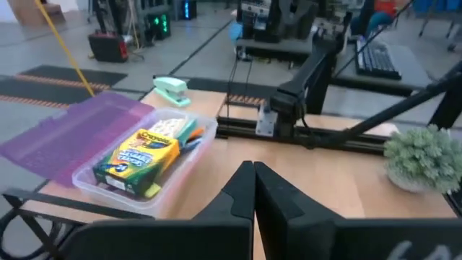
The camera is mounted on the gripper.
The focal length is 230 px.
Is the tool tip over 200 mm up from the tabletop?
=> Yes
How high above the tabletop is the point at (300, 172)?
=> It's 0 mm up.
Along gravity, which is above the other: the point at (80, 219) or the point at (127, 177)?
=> The point at (127, 177) is higher.
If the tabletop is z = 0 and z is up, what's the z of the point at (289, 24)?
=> It's 346 mm up.
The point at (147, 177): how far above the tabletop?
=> Its height is 190 mm.
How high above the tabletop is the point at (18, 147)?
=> It's 191 mm up.
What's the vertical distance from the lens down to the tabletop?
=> It's 422 mm up.
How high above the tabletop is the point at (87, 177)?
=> Its height is 178 mm.
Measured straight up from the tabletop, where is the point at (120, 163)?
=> It's 200 mm up.
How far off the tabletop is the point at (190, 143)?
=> It's 158 mm up.
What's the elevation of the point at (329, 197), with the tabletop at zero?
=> It's 0 mm up.
